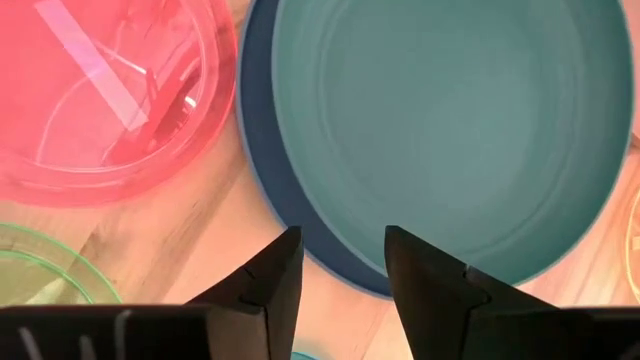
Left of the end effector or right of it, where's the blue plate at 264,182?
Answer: Left
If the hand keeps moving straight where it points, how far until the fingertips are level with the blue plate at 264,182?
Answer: Approximately 6.9 cm
